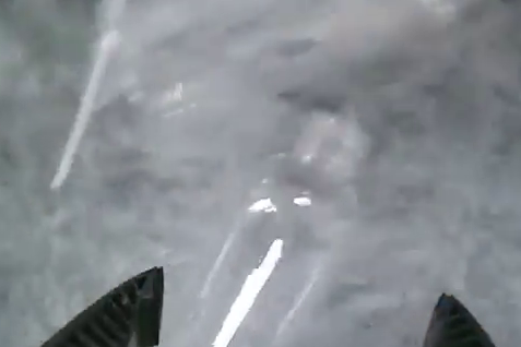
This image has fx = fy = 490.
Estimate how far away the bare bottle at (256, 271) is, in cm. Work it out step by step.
Physical size ≈ 3.5 cm
Endpoints: (220, 253), (306, 296)
Size in the image = √((306 − 220)² + (296 − 253)²) = 96 px
Distance = focal length × physical size / size in the image = 490 × 3.5 / 96 = 17.9 cm
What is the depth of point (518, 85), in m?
0.154
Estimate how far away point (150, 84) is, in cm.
16.7
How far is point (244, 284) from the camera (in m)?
0.182
